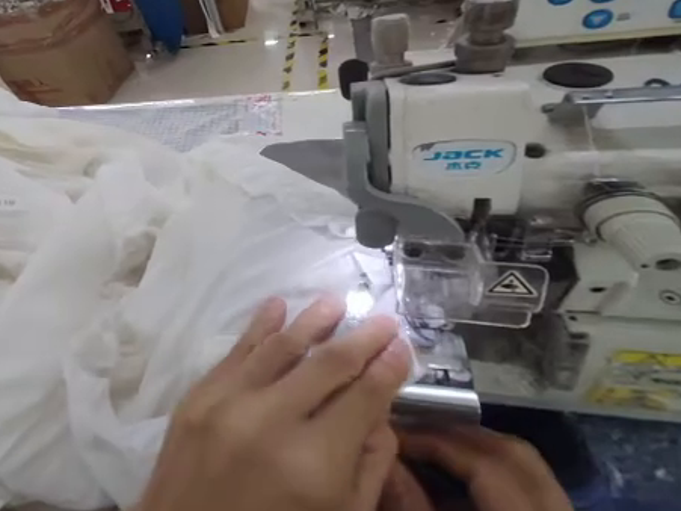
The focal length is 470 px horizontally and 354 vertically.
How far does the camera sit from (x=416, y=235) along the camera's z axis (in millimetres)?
197

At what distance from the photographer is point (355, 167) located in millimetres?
179

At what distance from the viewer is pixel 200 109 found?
1.842 feet

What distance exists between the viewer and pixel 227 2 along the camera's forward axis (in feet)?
6.640

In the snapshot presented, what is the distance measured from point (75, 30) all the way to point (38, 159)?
148.6 cm

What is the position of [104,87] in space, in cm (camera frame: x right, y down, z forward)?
(-93.7, -86.8, 163.3)

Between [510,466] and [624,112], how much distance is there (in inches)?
7.37

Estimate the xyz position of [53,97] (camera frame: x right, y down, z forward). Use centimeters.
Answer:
(-110.0, -77.7, 152.7)

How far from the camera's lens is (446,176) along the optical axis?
190mm

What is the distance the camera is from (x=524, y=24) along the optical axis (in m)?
0.203

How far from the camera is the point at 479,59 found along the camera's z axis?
0.176m

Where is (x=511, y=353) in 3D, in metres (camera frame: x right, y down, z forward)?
(0.078, 0.057, 0.291)

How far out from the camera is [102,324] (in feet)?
0.908

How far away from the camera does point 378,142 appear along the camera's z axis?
7.02 inches
